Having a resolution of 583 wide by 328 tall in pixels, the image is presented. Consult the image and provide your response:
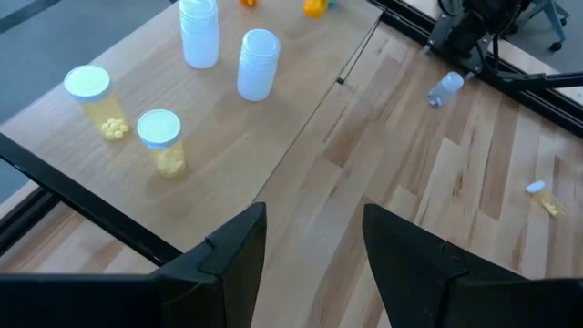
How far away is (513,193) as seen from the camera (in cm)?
51.0

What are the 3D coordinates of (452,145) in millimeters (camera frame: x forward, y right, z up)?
(527, 285, 38)

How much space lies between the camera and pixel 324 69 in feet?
1.079

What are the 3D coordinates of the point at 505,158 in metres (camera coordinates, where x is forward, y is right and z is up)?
(0.542, 0.393, 0.014)

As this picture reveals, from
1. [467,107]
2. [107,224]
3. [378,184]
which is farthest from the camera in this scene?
[467,107]

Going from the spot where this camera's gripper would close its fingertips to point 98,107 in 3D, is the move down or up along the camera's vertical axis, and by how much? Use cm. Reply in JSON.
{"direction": "up", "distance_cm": 6.0}

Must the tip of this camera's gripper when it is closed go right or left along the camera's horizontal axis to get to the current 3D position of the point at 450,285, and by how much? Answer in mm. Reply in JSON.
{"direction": "right", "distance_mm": 21}

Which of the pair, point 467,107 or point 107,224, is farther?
point 467,107

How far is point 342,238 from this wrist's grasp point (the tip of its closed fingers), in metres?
0.312

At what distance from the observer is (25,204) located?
0.324m

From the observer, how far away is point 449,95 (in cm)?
53.4

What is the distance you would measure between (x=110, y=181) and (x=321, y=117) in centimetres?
33.3

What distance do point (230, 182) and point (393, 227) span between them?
18.4cm

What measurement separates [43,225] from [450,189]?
1.853 ft

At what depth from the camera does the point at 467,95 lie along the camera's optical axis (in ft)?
1.956

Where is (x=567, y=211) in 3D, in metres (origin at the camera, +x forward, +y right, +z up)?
(0.520, 0.487, -0.081)

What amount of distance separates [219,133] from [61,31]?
5.545 feet

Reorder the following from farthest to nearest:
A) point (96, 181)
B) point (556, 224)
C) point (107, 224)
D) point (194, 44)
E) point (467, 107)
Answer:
point (467, 107) → point (556, 224) → point (194, 44) → point (96, 181) → point (107, 224)

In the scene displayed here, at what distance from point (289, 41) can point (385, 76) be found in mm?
294

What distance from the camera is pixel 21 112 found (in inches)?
9.26

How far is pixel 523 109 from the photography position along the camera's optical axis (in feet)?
2.025

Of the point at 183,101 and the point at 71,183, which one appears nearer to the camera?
the point at 71,183

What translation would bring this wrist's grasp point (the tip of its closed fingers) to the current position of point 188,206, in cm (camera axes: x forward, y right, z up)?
(12.3, -9.3, -1.2)

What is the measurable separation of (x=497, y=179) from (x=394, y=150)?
200mm

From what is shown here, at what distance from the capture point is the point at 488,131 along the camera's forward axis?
0.564 metres

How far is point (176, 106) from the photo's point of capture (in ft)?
0.879
